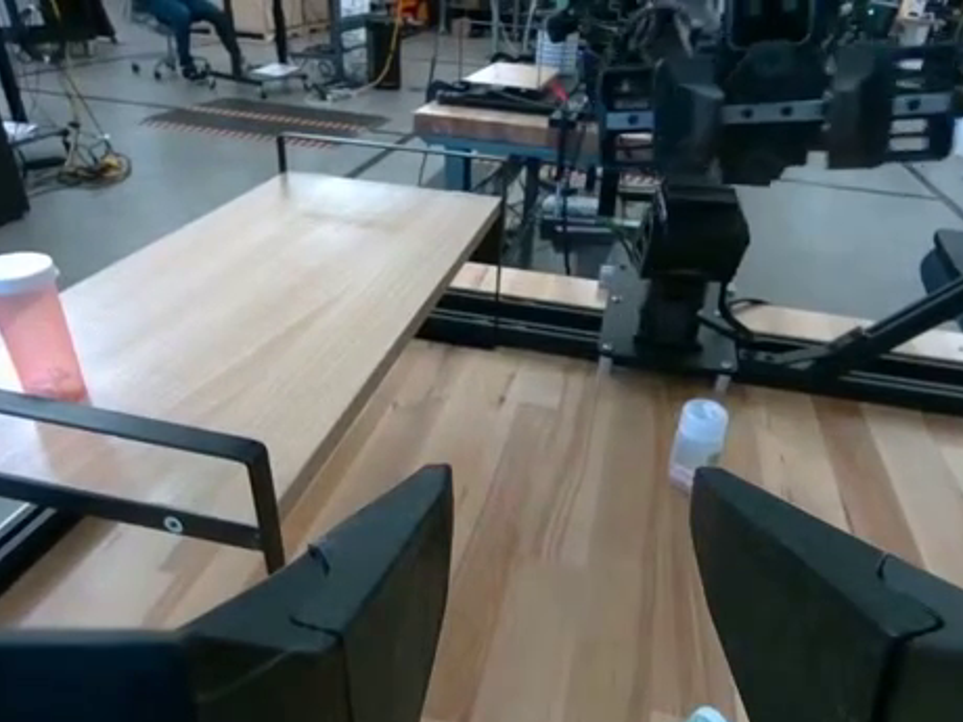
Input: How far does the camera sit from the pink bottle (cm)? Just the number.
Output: 25.6
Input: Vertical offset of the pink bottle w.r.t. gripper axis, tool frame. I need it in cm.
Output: 0.7 up
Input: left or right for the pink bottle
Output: left
